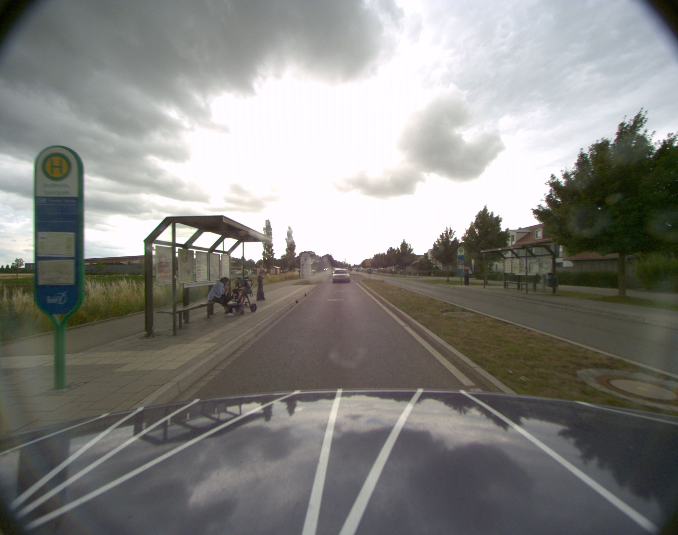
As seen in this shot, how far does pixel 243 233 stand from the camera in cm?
610

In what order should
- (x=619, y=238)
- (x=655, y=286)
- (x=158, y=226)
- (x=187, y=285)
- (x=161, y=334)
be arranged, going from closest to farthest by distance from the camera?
(x=158, y=226) → (x=161, y=334) → (x=187, y=285) → (x=619, y=238) → (x=655, y=286)

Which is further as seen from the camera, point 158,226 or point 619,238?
point 619,238

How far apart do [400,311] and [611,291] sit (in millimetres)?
15128

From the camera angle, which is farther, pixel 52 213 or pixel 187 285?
pixel 187 285

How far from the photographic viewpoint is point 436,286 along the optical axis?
2030 cm

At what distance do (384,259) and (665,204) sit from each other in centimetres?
5080

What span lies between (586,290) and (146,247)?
21926mm

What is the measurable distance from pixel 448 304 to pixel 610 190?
6698 mm

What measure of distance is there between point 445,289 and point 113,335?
17.5 metres

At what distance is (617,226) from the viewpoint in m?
8.15

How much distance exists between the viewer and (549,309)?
30.0ft

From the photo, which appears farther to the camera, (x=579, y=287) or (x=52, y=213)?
(x=579, y=287)

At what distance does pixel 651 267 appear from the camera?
41.5 ft

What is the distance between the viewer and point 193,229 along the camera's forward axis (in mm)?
4987

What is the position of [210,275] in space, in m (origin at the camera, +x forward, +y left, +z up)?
(7.47, 4.07, -0.18)

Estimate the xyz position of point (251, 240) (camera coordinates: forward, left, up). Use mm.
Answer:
(7180, 2680, 888)

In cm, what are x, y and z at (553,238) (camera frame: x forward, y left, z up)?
(1097, -984, 145)

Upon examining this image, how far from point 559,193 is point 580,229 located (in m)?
1.89

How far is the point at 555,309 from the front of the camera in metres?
8.89

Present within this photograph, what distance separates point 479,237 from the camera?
19.3 m

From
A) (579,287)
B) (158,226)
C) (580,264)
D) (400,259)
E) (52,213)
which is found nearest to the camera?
(52,213)

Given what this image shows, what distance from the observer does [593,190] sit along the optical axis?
8.61 metres
